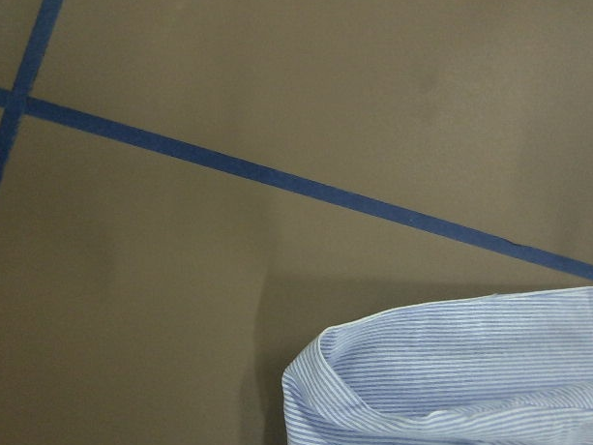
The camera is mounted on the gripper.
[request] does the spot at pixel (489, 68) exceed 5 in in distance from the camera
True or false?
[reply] true
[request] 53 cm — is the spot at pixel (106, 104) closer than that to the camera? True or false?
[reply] true
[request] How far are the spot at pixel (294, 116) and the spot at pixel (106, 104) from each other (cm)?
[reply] ~10.5 cm
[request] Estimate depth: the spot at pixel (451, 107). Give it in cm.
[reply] Close to 28.4 cm.
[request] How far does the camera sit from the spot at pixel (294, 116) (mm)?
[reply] That's 267 mm.
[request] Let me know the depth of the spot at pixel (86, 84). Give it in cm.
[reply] Maybe 24.8 cm.
